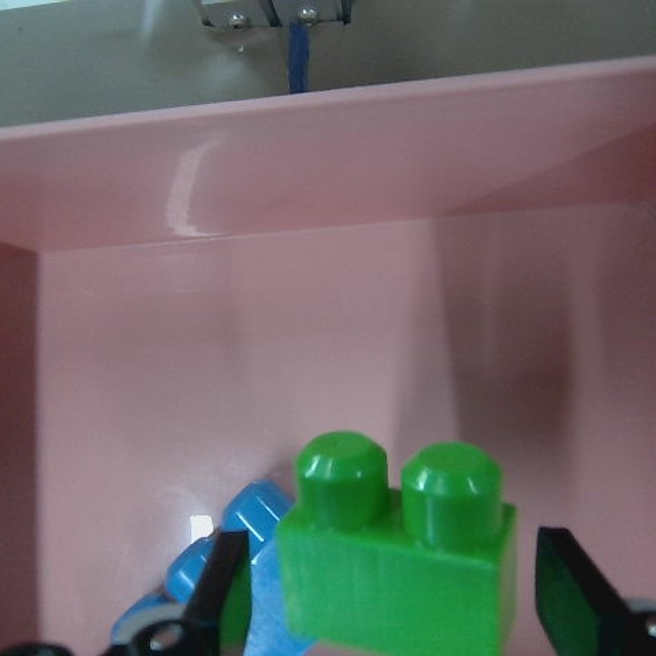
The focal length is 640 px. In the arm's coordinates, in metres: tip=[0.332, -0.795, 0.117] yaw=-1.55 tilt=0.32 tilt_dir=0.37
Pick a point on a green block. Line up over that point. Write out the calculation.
Green block: pixel (403, 554)
Spot straight below the gripper: (391, 556)
Offset right in the picture: about 0.004 m
Offset up in the picture: about 0.004 m
Picture right, in the arm's axes = (cos(yaw), sin(yaw)) = (cos(-1.55), sin(-1.55)) = (0.021, -1.000)
Picture up, in the arm's axes = (-sin(yaw), cos(yaw)) = (1.000, 0.021)
Move = offset right * picture right + offset up * picture up = 0.004 * (0.021, -1.000) + 0.004 * (1.000, 0.021) = (0.004, -0.004) m
Target = tip + move = (0.332, -0.795) + (0.004, -0.004) = (0.336, -0.799) m
Length of the move = sqrt(0.004^2 + (-0.004)^2) = 0.006 m
Already lined up (within 0.02 m)? 0.006 < 0.02, so yes
